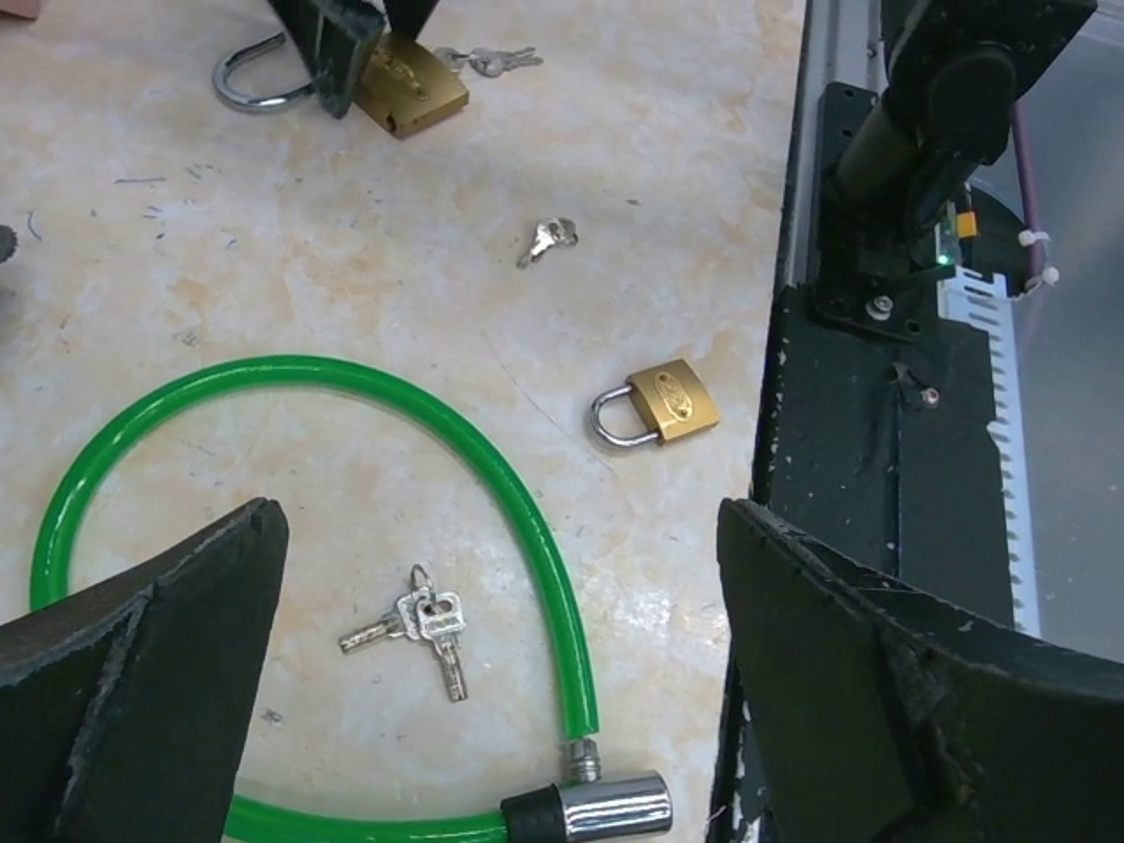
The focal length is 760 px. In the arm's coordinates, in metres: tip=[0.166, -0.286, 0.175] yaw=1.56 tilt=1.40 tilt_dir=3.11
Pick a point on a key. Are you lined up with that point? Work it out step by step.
Key: at (439, 610)
Spot straight below the gripper: (466, 687)
Error right in the picture ≈ -0.010 m
Error up in the picture ≈ 0.029 m
Picture right, in the arm's axes = (cos(yaw), sin(yaw)) = (cos(1.56), sin(1.56)) = (0.011, 1.000)
Picture up, in the arm's axes = (-sin(yaw), cos(yaw)) = (-1.000, 0.011)
Move = error right × picture right + error up × picture up = -0.010 × (0.011, 1.000) + 0.029 × (-1.000, 0.011) = (-0.029, -0.010) m
New position = tip + move = (0.166, -0.286) + (-0.029, -0.010) = (0.137, -0.296) m
Length of the move = √((-0.029)² + (-0.010)²) = 0.031 m
Lined up (within 0.02 m)? 0.031 ≥ 0.02, so no
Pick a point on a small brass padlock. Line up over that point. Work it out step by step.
Small brass padlock: at (666, 394)
Spot straight below the gripper: (466, 687)
Error right in the picture ≈ 0.091 m
Error up in the picture ≈ 0.131 m
Picture right, in the arm's axes = (cos(yaw), sin(yaw)) = (cos(1.56), sin(1.56)) = (0.011, 1.000)
Picture up, in the arm's axes = (-sin(yaw), cos(yaw)) = (-1.000, 0.011)
Move = error right × picture right + error up × picture up = 0.091 × (0.011, 1.000) + 0.131 × (-1.000, 0.011) = (-0.130, 0.092) m
New position = tip + move = (0.166, -0.286) + (-0.130, 0.092) = (0.036, -0.194) m
Length of the move = √((-0.130)² + 0.092²) = 0.159 m
Already lined up (within 0.02 m)? 0.159 ≥ 0.02, so no
